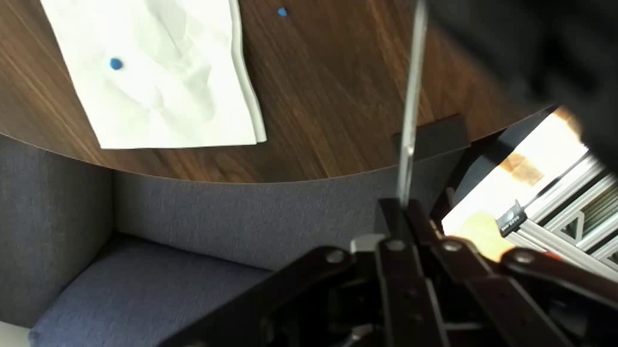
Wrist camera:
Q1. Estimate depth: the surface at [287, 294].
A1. 10.4 centimetres.

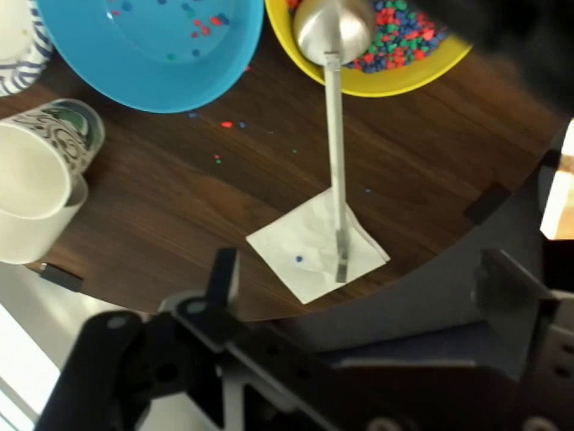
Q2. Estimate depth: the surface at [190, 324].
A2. 10.8 centimetres.

